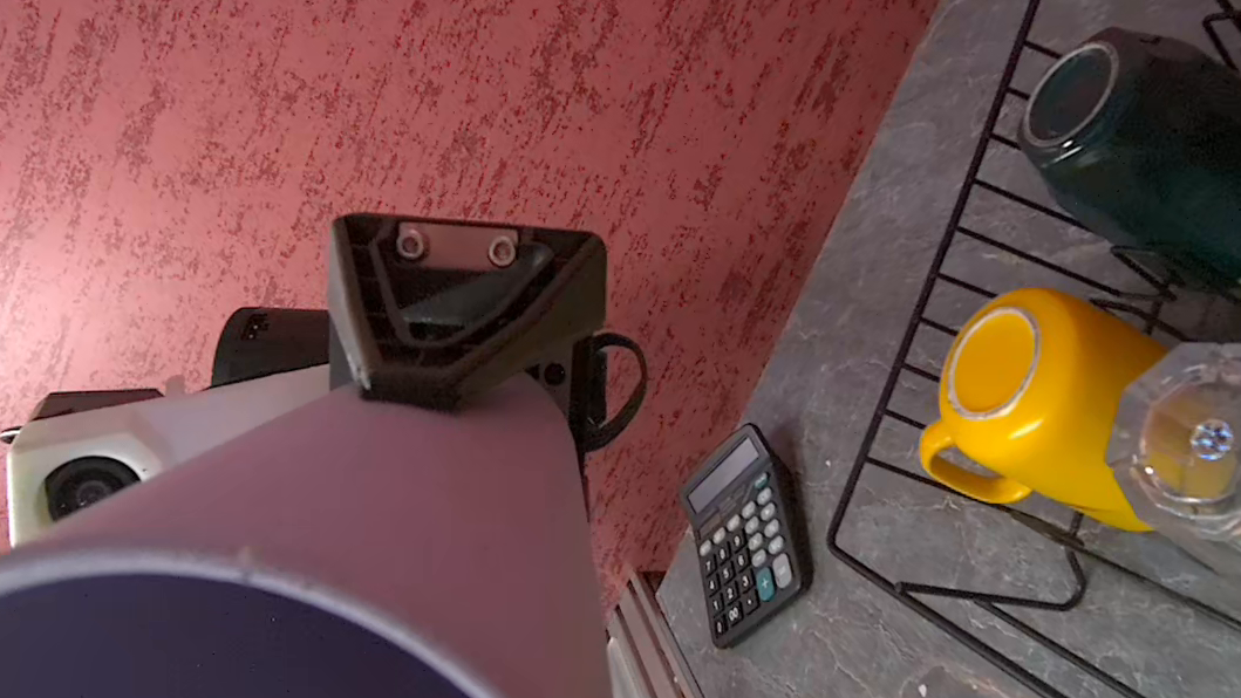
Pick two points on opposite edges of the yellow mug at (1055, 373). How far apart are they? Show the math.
True size: about 8.2 cm
Edge pixels: (1032, 493), (1071, 297)
Apparent size = sqrt((1071 - 1032)^2 + (493 - 297)^2) = 200 px
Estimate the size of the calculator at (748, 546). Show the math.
True size: about 14.7 cm
Edge pixels: (726, 442), (765, 619)
Apparent size = sqrt((765 - 726)^2 + (619 - 442)^2) = 181 px
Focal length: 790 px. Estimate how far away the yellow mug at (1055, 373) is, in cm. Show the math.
Depth = focal length * true size / apparent size = 790 * 8.2 / 200 = 32.4 cm
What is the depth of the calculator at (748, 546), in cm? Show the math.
Depth = focal length * true size / apparent size = 790 * 14.7 / 181 = 64.2 cm
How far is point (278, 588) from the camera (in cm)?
6.8
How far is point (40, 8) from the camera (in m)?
0.627
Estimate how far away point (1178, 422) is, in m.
0.281
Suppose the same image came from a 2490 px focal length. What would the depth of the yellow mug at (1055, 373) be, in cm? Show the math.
Depth = focal length * true size / apparent size = 2490 * 8.2 / 200 = 102.1 cm
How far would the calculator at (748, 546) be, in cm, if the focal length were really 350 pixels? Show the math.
Depth = focal length * true size / apparent size = 350 * 14.7 / 181 = 28.4 cm
